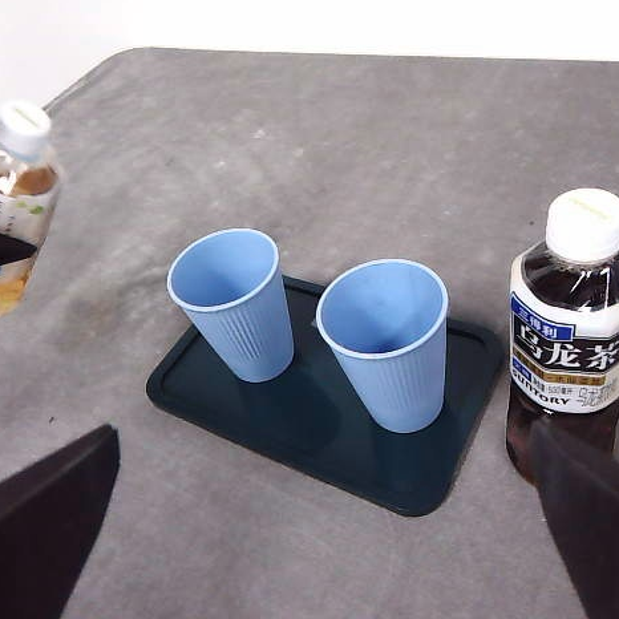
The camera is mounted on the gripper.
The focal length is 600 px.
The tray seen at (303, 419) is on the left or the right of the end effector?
left
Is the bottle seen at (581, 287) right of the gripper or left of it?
right
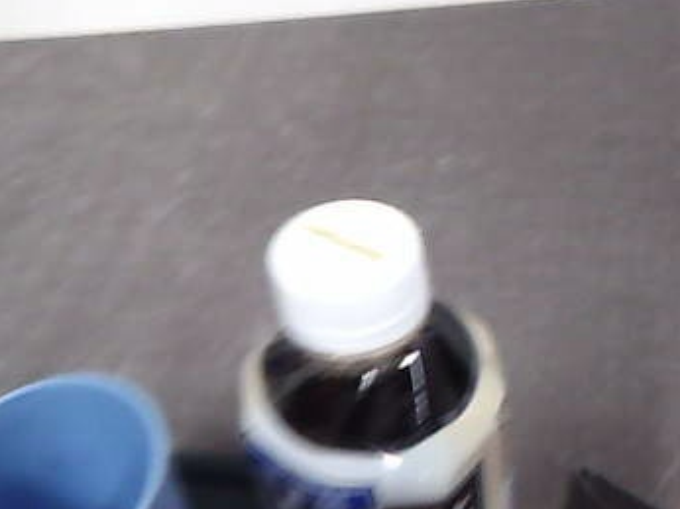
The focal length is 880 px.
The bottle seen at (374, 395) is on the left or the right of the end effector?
right
